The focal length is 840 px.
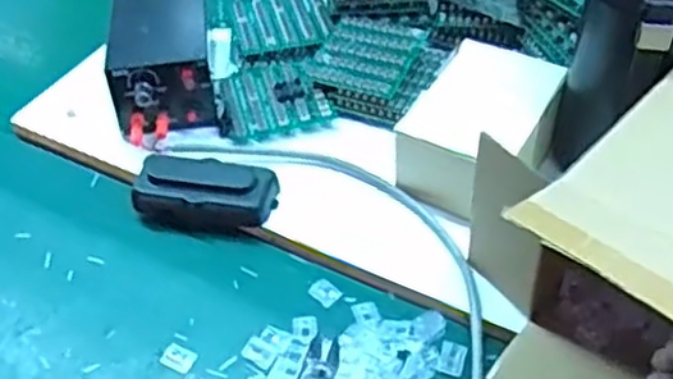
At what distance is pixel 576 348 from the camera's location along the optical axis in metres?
0.535

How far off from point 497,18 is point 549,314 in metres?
0.288

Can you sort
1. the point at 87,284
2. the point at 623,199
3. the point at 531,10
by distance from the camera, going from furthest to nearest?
the point at 531,10
the point at 87,284
the point at 623,199

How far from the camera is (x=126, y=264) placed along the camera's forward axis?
2.049 feet

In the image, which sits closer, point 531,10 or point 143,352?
point 143,352

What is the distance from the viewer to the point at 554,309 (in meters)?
0.554

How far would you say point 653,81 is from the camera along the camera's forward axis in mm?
543

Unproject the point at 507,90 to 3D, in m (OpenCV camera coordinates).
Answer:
(0.127, -0.074, 0.623)

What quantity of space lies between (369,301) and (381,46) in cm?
24.1

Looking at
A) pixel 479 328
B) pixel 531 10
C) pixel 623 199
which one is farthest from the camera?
pixel 531 10

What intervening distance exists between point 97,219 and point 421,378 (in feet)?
0.928

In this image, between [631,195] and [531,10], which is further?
[531,10]

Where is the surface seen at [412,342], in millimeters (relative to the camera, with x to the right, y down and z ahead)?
(50, 100, 555)

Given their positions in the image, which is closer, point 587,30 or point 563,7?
point 587,30

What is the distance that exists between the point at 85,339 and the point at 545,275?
0.312m

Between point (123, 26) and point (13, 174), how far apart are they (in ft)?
0.497

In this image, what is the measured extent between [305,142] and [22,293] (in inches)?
9.65

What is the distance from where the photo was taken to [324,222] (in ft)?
2.069

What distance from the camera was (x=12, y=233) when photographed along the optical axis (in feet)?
2.113

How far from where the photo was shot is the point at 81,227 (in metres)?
0.649

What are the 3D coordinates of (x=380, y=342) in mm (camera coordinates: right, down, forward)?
(29, 100, 554)

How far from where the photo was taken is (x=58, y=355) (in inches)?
22.46

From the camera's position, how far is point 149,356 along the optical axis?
56.9 centimetres
